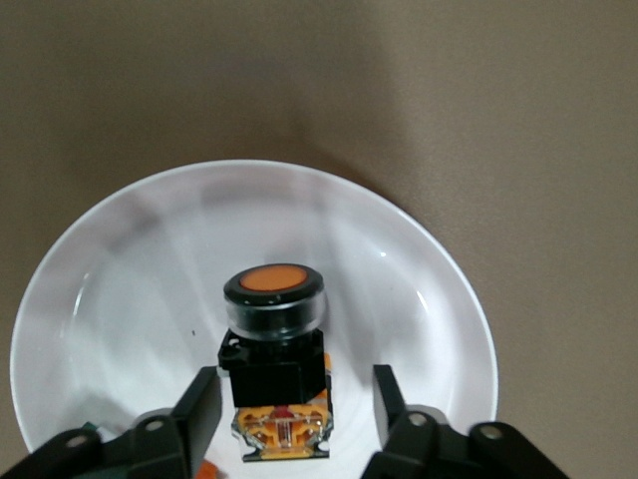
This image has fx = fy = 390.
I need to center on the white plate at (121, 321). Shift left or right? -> Should be left.
